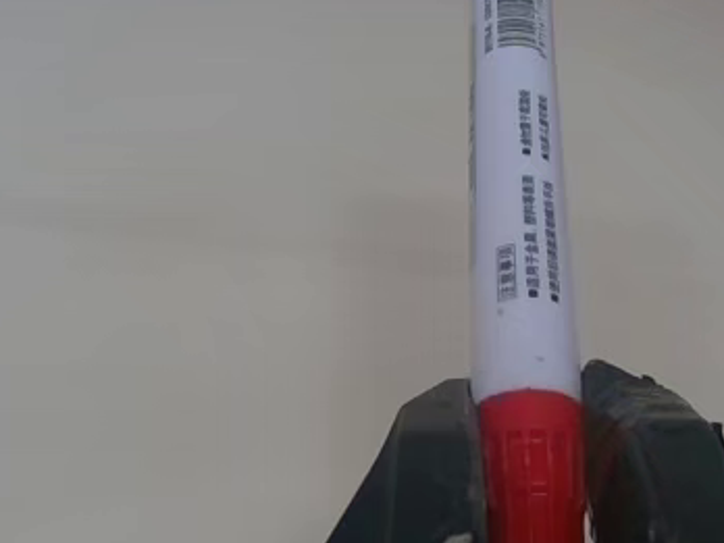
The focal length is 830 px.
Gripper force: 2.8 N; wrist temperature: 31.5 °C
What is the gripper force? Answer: The gripper force is 2.8 N.
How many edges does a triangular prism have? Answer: A triangular prism has nine edges.
Out of the red marker at (519, 184) and the spot at pixel (652, 473), which is closer in? Answer: The spot at pixel (652, 473).
Work out how far the spot at pixel (596, 533) is from the camera's viewpoint. Answer: Around 8.0 centimetres.
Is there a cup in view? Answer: No, there isn't.
So how far is the red marker at (519, 184) from the spot at pixel (596, 533)? Answer: Around 5.1 centimetres.
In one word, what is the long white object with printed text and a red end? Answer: Marker
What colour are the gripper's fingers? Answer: The gripper's fingers are black.
